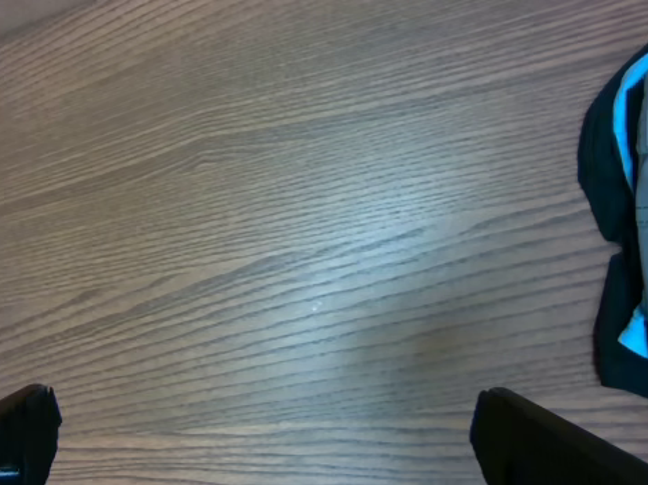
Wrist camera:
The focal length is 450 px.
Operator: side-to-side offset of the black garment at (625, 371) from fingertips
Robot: Right: 20.6 cm.
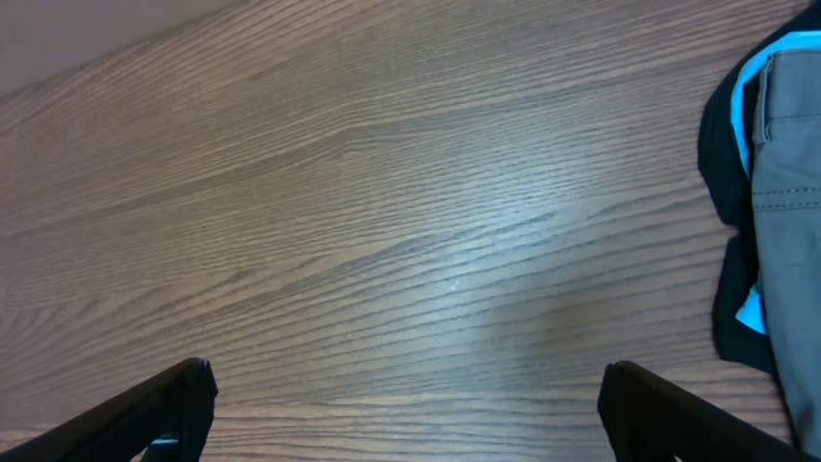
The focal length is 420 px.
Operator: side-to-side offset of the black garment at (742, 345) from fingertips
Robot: Right: 20.6 cm.
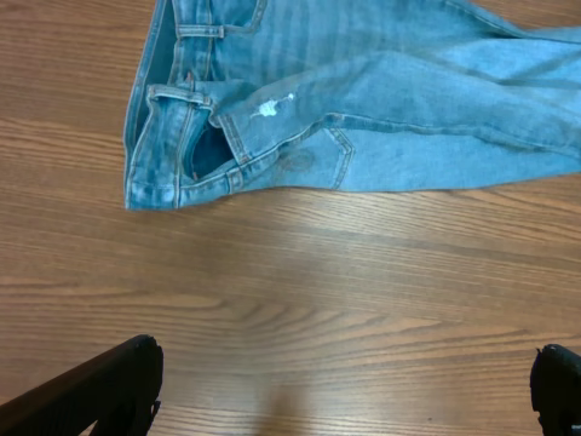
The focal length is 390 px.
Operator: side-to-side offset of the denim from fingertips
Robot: Right: 0.5 cm.
